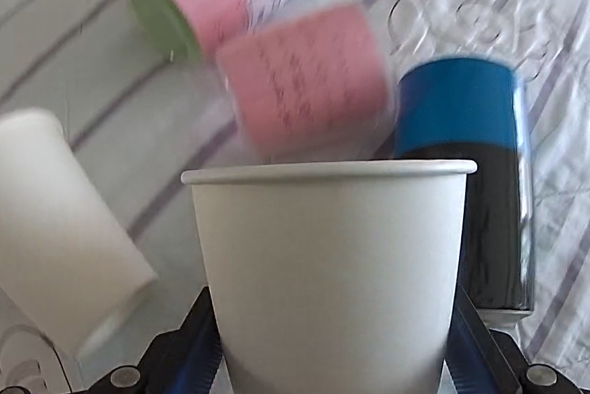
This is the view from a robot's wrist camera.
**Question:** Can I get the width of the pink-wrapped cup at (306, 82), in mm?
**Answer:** Approx. 67mm

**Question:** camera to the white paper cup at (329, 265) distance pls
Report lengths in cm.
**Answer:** Approx. 7.5cm

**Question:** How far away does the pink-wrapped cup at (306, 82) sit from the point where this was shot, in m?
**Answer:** Approx. 0.164m

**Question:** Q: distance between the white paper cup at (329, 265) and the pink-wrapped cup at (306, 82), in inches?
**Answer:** Approx. 4.2in

